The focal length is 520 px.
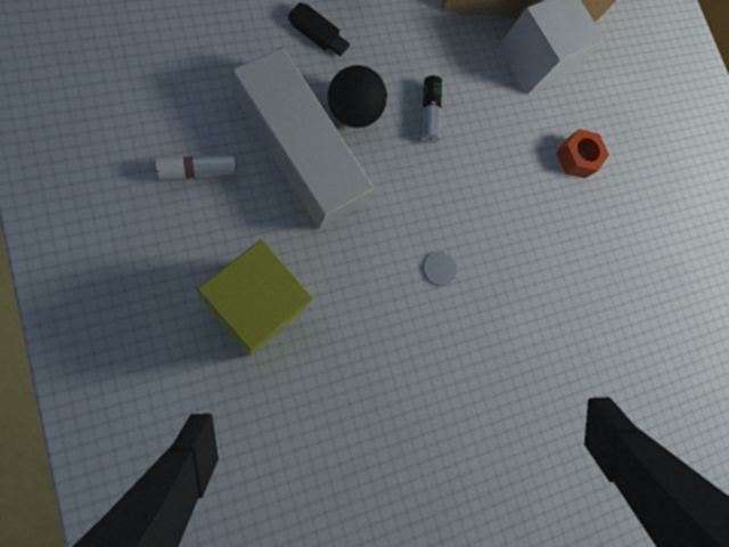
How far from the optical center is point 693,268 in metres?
0.43

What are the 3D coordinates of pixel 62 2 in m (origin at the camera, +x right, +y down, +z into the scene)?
(-0.210, -0.188, 0.364)

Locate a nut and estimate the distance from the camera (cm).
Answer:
(590, 150), 42.6 cm

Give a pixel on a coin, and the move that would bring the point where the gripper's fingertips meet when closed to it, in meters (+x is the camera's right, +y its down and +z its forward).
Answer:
(440, 268), offset (0.045, -0.049, 0.230)

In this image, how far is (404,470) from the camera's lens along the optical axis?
0.35m

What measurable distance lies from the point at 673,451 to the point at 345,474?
252 millimetres

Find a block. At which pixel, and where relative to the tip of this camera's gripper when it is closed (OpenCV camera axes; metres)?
(254, 296), offset (-0.072, -0.032, 0.143)

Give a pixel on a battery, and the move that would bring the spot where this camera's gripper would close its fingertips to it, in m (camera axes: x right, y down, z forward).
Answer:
(195,166), offset (-0.122, -0.116, 0.194)

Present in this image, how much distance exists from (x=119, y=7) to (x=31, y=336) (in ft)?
0.77

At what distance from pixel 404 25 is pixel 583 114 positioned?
167 millimetres

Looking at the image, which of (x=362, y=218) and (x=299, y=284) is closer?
(x=299, y=284)

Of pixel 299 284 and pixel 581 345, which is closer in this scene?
pixel 299 284

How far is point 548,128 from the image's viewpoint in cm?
43.1

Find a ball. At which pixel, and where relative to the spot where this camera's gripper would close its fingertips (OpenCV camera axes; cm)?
(357,96), offset (-1.5, -16.5, 20.1)

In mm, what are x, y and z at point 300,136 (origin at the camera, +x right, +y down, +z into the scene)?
(-43, -91, 349)

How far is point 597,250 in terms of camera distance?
0.42m

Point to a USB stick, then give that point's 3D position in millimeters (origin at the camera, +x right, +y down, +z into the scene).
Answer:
(317, 29), at (-35, -183, 392)

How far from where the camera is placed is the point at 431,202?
394 millimetres

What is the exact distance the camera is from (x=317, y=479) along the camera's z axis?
337mm

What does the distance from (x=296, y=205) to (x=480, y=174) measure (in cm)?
14.6

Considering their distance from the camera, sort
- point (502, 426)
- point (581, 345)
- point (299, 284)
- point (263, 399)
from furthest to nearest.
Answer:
1. point (581, 345)
2. point (502, 426)
3. point (263, 399)
4. point (299, 284)

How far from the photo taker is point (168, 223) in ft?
1.15

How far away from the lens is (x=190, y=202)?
0.35 m
